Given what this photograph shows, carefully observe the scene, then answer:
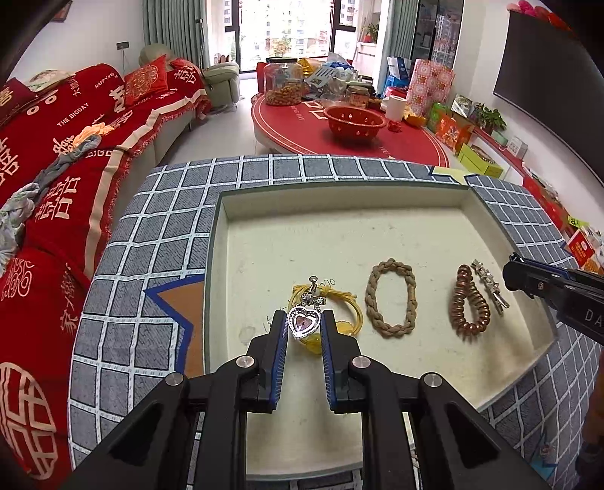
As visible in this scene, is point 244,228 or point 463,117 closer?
point 244,228

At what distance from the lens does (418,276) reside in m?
0.185

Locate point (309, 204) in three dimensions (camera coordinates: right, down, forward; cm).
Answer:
(0.4, -5.1, 21.8)

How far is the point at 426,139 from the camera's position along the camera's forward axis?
69.0cm

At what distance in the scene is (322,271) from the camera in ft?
0.609

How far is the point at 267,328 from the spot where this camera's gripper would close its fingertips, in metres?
0.038

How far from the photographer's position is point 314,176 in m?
0.277

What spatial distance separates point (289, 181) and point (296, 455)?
10.58 inches

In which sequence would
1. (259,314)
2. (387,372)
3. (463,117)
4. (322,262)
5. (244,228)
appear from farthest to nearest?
(463,117), (244,228), (322,262), (259,314), (387,372)

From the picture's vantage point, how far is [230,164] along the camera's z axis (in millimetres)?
284

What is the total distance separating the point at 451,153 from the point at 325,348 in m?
2.272

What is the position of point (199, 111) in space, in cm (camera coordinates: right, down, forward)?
(-92.2, -128.5, 158.6)

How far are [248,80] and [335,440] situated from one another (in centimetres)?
451.3

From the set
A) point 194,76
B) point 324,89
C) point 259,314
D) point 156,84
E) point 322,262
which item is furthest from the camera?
point 194,76

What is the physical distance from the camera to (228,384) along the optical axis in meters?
0.062

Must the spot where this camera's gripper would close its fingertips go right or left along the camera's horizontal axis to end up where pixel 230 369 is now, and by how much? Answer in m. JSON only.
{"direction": "left", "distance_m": 0.025}

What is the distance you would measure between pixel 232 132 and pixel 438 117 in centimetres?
197.2

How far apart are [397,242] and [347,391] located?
0.171 meters

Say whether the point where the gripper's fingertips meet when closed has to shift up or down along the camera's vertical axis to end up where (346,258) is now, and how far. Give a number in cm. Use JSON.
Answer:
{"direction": "up", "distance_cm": 3.4}

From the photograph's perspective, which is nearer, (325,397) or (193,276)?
(325,397)

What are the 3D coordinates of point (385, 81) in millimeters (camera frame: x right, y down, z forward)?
(1094, -2398, 2362)

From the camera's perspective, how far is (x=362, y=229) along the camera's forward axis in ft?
0.707

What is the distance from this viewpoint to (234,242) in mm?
202

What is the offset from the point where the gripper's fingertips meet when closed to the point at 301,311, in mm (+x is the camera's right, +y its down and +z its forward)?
(-2, -3, 5)

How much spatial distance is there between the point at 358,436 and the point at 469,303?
146mm

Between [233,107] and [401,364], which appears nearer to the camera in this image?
[401,364]

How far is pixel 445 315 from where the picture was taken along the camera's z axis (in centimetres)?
16.3
